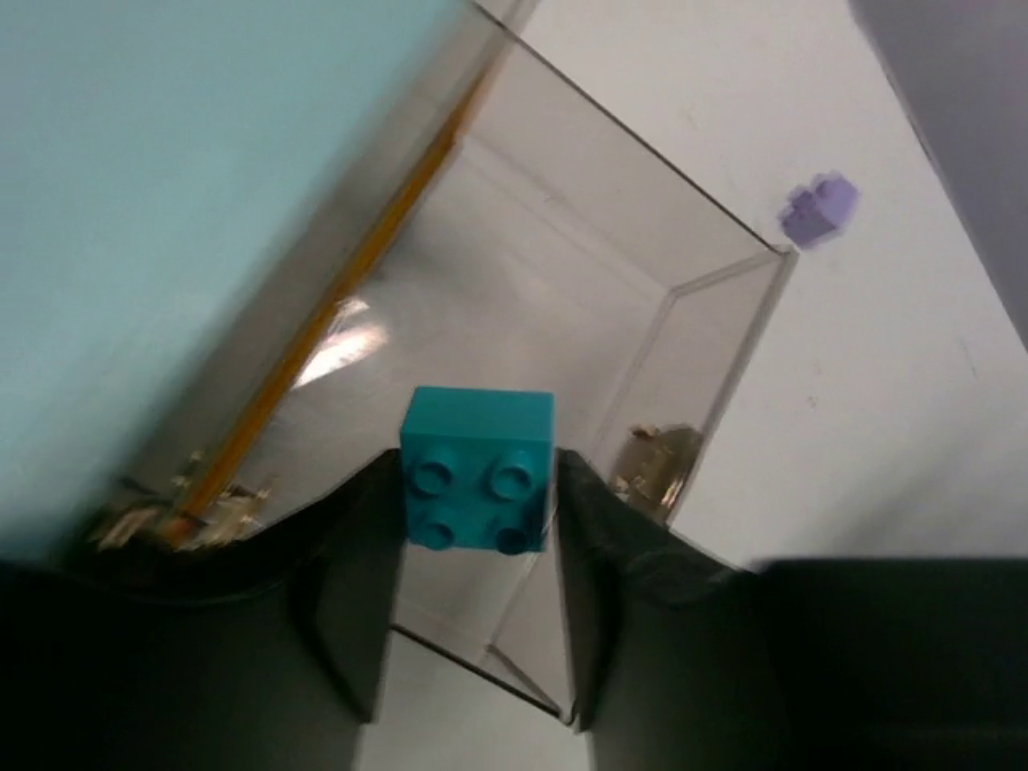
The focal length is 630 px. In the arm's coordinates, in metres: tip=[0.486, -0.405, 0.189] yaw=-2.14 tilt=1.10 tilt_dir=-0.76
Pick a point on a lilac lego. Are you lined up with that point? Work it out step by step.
Lilac lego: at (819, 209)
Going straight down, the gripper lands at: (479, 462)
Error right in the picture ≈ 0.244 m
Error up in the picture ≈ 0.161 m
Picture right, in the arm's axes = (cos(yaw), sin(yaw)) = (cos(-2.14), sin(-2.14)) = (-0.539, -0.842)
Picture up, in the arm's axes = (-sin(yaw), cos(yaw)) = (0.842, -0.539)
Move = error right × picture right + error up × picture up = 0.244 × (-0.539, -0.842) + 0.161 × (0.842, -0.539) = (0.004, -0.292) m
Goal = tip + move = (0.486, -0.405) + (0.004, -0.292) = (0.490, -0.697) m
Length of the move = √(0.004² + (-0.292)²) = 0.292 m
Lined up (within 0.02 m)? 0.292 ≥ 0.02, so no
